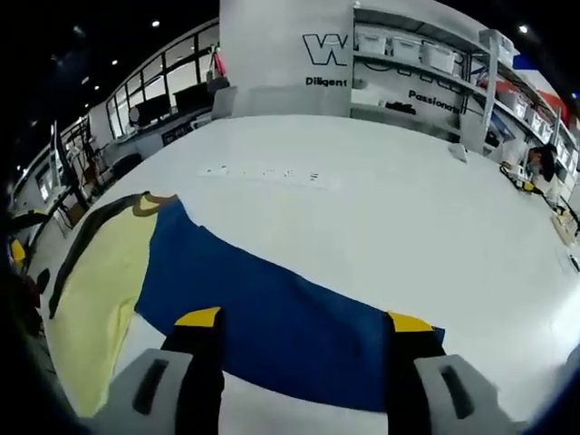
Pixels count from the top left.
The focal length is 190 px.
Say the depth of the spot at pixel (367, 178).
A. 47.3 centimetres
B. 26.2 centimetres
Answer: B.
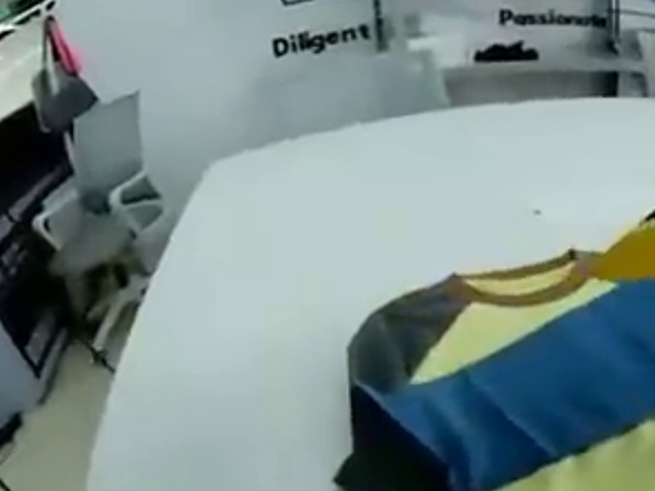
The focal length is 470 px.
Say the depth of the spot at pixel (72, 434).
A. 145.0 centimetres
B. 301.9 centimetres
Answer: A.
